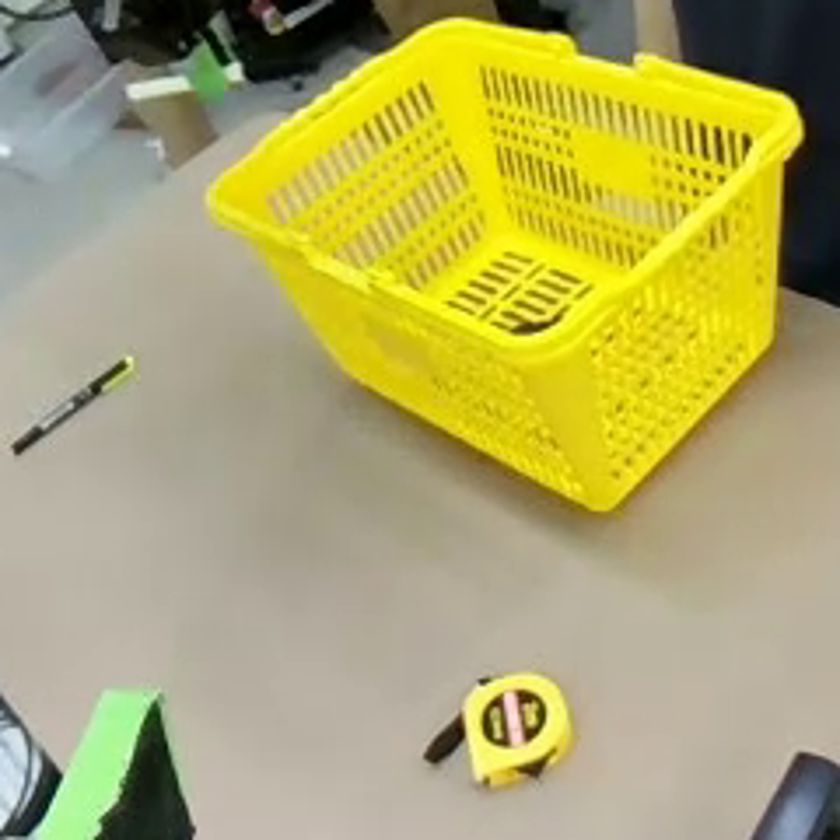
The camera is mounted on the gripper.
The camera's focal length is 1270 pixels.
From the image, the width of the yellow basket at column 523, row 232 is estimated at 37.1cm.
A string stretched from the yellow basket at column 523, row 232 to the tape measure at column 516, row 726 would measure 45.8cm.
Measured from the camera, the closer of the yellow basket at column 523, row 232 and the tape measure at column 516, row 726 is the tape measure.
